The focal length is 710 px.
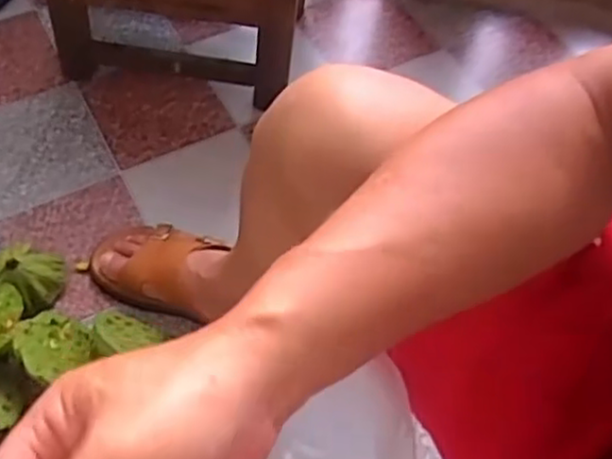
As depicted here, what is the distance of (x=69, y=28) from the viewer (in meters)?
0.991

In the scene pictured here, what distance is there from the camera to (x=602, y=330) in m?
0.431

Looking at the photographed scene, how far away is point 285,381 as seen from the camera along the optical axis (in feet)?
1.023

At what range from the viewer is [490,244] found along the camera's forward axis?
1.153 feet

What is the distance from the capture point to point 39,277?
0.839m

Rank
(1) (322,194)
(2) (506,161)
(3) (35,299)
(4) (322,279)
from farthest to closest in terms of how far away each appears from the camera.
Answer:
1. (3) (35,299)
2. (1) (322,194)
3. (2) (506,161)
4. (4) (322,279)

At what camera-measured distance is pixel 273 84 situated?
105.5cm

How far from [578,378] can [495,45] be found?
832 millimetres

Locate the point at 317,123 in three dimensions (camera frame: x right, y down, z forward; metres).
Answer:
(0.007, -0.063, 0.420)

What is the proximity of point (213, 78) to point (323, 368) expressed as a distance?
78.5 centimetres

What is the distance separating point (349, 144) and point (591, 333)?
0.571 ft

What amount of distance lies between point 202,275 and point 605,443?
0.458 m

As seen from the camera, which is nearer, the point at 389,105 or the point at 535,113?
the point at 535,113

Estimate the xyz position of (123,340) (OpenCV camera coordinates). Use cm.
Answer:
(-20.1, 12.1, 78.2)

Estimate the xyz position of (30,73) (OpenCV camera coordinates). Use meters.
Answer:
(-0.427, -0.242, 1.052)

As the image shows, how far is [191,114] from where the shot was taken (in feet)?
3.386

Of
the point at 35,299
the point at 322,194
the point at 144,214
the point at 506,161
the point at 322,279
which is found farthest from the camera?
the point at 144,214

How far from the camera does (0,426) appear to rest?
2.426 ft

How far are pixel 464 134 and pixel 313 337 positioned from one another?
0.439 ft

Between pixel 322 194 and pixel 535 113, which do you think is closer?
pixel 535 113

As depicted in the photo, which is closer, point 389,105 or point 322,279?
point 322,279

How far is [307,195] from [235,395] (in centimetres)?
17.4

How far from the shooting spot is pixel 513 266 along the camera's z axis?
1.206 ft
